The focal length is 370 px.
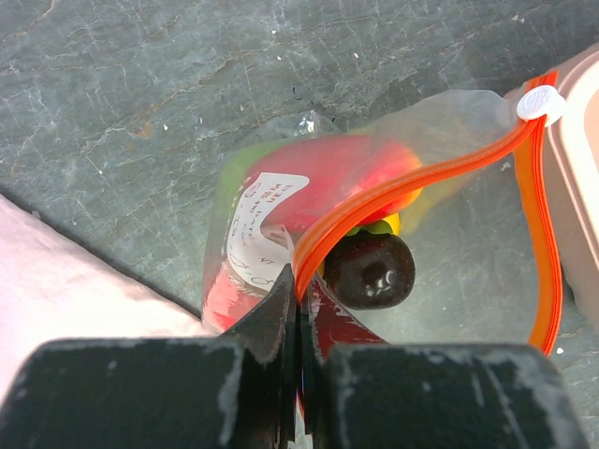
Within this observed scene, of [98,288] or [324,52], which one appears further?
[324,52]

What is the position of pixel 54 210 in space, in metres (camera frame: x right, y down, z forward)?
(-0.230, -0.012, 0.332)

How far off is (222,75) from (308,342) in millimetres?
314

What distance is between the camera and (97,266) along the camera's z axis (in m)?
0.323

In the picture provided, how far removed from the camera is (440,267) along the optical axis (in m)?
0.362

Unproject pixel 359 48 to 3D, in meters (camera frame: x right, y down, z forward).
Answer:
(0.051, -0.165, 0.342)

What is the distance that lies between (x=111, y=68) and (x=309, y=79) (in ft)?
0.589

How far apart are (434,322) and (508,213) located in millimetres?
132

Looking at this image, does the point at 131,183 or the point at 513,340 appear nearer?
the point at 131,183

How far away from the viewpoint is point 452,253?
1.188 ft

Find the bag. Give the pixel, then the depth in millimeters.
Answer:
(460, 271), 364 millimeters

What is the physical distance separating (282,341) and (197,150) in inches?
11.59

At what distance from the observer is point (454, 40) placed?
34.8cm

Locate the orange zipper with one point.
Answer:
[394, 192]

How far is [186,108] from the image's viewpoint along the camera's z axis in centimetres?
33.5

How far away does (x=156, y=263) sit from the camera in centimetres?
34.2

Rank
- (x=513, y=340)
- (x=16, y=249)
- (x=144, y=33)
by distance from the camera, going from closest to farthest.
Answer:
(x=16, y=249)
(x=144, y=33)
(x=513, y=340)

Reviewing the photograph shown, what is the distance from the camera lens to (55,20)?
0.322 m

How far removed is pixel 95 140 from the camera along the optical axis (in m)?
0.331
